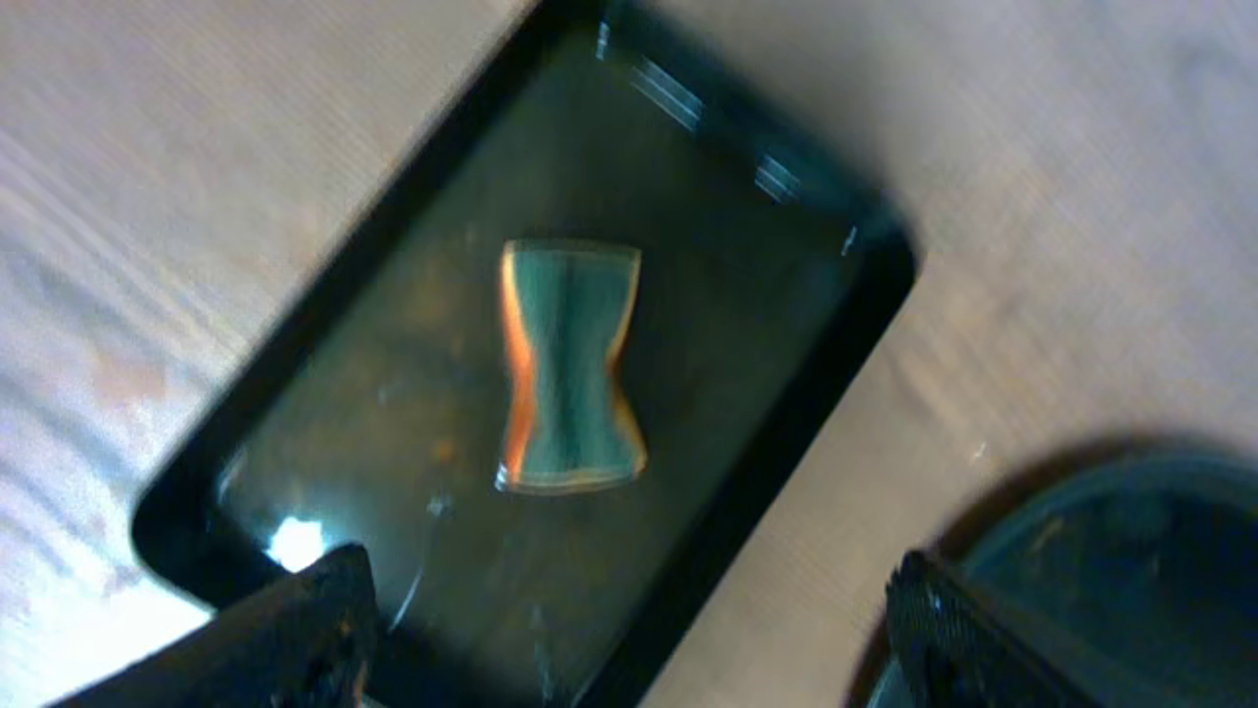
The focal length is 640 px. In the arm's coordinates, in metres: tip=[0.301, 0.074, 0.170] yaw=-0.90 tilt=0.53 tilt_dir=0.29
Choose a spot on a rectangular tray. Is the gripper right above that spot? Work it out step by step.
Rectangular tray: pixel (604, 140)
Spot straight below the gripper: (545, 456)
Gap right in the image ≈ 0.026 m
Gap up in the image ≈ 0.134 m
Image right, in the arm's axes = (cos(yaw), sin(yaw)) = (cos(-0.90), sin(-0.90)) = (0.622, -0.783)
Image up, in the arm's axes = (-sin(yaw), cos(yaw)) = (0.783, 0.622)
Move = gap right × image right + gap up × image up = 0.026 × (0.622, -0.783) + 0.134 × (0.783, 0.622) = (0.121, 0.063) m
Goal = tip + move = (0.301, 0.074) + (0.121, 0.063) = (0.422, 0.137) m
Length of the move = √(0.121² + 0.063²) = 0.136 m
Lined up (within 0.02 m)? 0.136 ≥ 0.02, so no
